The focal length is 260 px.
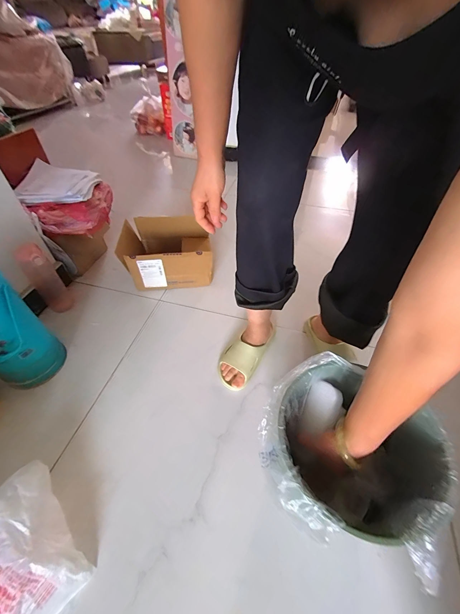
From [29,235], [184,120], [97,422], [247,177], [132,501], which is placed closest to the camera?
[247,177]

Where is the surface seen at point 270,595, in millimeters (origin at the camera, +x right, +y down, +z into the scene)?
(74, 529, 486)

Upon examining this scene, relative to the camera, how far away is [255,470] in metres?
0.621

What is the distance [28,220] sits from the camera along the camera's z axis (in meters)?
0.805

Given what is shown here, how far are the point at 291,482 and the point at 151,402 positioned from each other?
0.438m

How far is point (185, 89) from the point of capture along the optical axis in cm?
144.0

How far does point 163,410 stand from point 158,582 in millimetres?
304

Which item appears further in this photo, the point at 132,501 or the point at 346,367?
the point at 132,501

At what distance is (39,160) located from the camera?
928 millimetres

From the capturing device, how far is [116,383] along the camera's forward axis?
2.309 ft

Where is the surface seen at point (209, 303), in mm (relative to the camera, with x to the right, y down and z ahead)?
(-77, -11, 978)

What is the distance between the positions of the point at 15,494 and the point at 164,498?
26.8 centimetres

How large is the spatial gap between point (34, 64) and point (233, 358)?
8.727ft

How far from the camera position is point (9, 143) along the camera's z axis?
849mm

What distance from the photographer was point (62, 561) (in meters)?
0.438

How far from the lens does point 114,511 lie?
0.506 metres

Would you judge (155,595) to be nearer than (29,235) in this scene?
Yes

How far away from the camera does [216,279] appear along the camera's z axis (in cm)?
98.7

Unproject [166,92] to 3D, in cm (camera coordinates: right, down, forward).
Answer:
(-37.6, -127.2, 157.2)

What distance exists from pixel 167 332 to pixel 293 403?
20.16 inches

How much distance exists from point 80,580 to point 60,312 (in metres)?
0.680

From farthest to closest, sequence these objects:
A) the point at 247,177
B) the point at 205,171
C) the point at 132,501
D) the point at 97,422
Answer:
the point at 97,422 → the point at 132,501 → the point at 247,177 → the point at 205,171

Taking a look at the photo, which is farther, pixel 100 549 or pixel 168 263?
pixel 168 263
